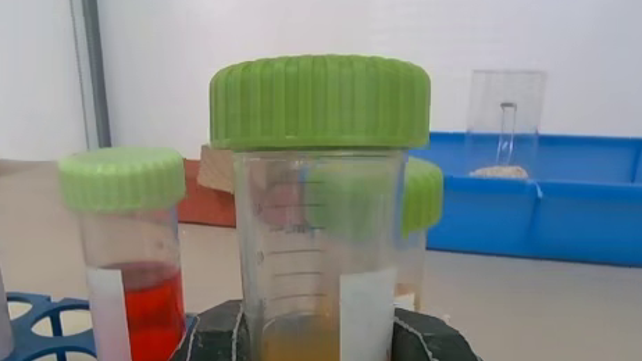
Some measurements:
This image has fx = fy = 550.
Width across the green cap at 305,100, please. Measure in centimetres. Digits only. 1.1
What's the z-distance of the green cap at 305,100 from the camera, in centimetres? Digits only. 7.0
how long is the green cap at 305,100
Measure in centimetres. Digits only. 3.2
